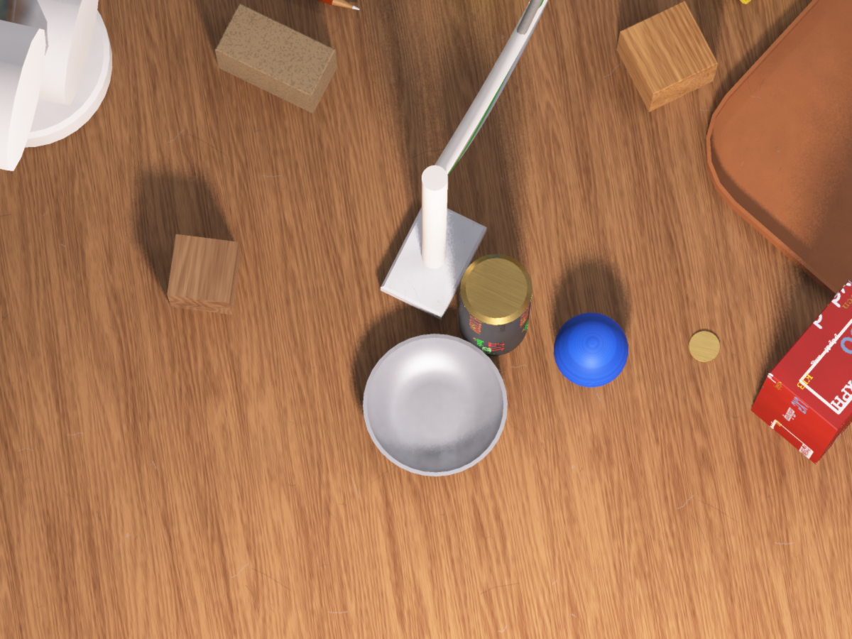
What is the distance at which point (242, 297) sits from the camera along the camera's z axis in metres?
2.96

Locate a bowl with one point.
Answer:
(435, 405)

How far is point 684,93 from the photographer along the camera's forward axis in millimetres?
2979

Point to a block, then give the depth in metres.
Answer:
(667, 55), 2.935 metres

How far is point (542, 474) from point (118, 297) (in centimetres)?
35.2

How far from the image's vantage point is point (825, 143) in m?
2.98

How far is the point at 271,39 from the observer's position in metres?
2.94

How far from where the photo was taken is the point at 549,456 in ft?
9.62

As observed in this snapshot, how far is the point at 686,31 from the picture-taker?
2939 mm

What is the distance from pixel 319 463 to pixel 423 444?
8.0 cm

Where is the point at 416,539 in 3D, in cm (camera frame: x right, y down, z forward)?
(-0.7, 16.6, 292.0)

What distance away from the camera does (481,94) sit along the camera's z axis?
2.75 metres

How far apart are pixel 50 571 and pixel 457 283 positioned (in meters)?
0.38

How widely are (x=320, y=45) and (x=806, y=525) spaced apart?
519 millimetres

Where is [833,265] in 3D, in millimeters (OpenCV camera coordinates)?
(313, -42, 2958)

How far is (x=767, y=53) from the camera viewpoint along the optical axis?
9.771 feet
